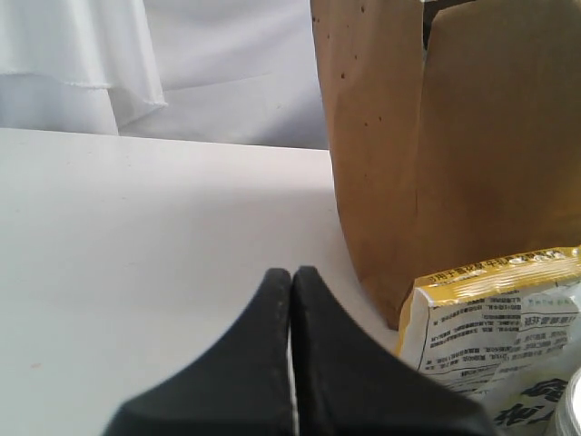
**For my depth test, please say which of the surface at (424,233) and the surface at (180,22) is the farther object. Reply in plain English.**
I'd go with the surface at (180,22).

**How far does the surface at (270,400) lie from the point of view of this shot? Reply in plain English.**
About 5.7 cm from the camera.

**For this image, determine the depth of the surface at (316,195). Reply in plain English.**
Depth: 57.9 cm.

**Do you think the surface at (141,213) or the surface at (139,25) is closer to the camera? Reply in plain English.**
That would be the surface at (141,213).

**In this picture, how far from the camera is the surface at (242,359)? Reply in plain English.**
7.1 cm, roughly.

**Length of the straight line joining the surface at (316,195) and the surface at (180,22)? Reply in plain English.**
Approximately 43.3 cm.

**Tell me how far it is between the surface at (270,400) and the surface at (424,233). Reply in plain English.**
About 31.9 cm.

